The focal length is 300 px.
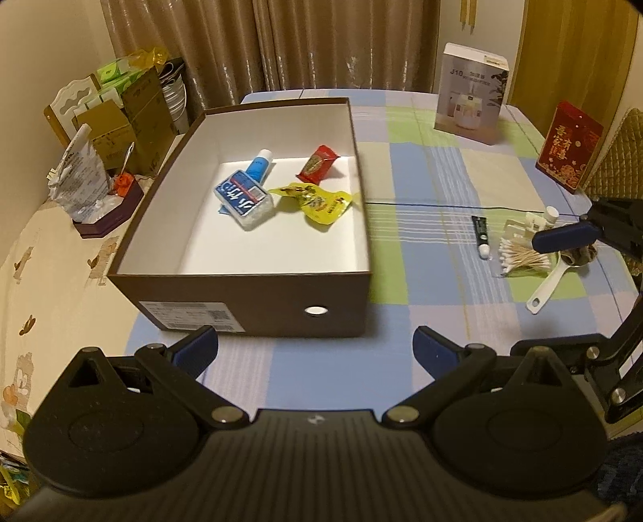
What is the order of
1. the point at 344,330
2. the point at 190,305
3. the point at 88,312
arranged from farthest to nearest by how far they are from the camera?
1. the point at 88,312
2. the point at 344,330
3. the point at 190,305

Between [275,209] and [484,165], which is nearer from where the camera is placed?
[275,209]

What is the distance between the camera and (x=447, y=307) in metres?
0.322

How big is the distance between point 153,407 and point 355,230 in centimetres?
35.3

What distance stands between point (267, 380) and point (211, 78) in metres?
1.566

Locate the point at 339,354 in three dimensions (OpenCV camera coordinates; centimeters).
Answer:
(2.3, 10.0, 30.0)

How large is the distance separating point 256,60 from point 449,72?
3.748 feet

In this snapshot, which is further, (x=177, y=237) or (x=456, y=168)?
(x=456, y=168)

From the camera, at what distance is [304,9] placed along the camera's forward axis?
1.049 metres

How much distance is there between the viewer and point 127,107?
2.560 feet

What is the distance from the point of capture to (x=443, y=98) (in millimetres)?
501

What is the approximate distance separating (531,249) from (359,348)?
10.78 inches

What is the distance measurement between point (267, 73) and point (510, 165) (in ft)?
4.155

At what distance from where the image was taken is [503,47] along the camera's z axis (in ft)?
1.950

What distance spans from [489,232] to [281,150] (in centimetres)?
36.2

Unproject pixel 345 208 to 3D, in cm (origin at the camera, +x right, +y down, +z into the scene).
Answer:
(3.8, -6.8, 41.4)

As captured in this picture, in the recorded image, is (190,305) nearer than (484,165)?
Yes

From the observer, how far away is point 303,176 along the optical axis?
0.459 metres

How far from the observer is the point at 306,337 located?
0.312 metres

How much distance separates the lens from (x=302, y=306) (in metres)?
0.256

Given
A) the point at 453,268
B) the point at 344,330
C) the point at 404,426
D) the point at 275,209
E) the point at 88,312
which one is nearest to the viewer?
the point at 404,426

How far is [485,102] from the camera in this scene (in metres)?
0.460

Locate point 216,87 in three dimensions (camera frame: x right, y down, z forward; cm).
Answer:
(-54.2, -90.7, 135.8)
